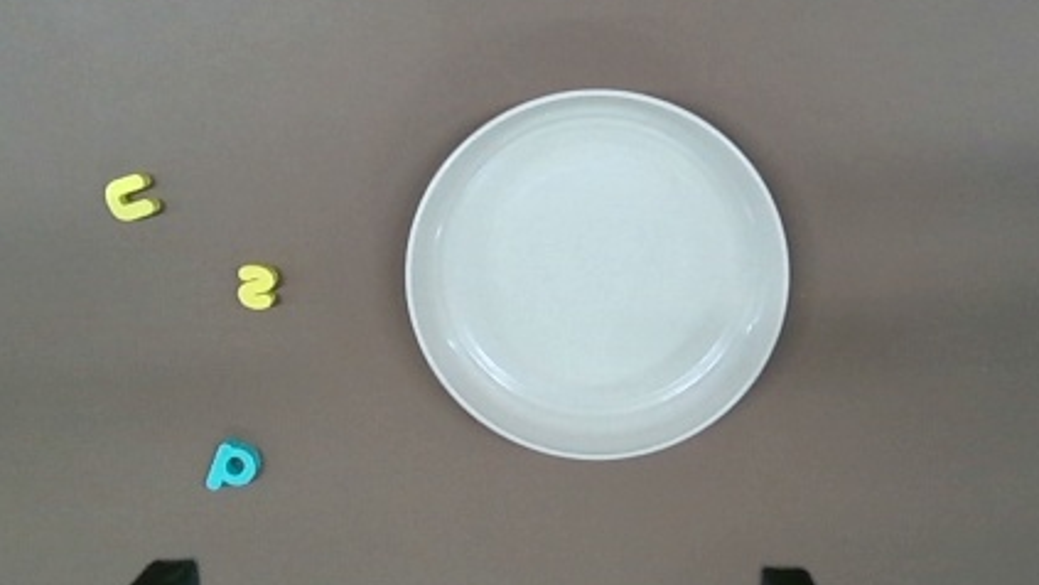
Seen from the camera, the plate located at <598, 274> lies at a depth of 0.51 m.
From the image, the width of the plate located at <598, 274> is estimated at 0.20 m.
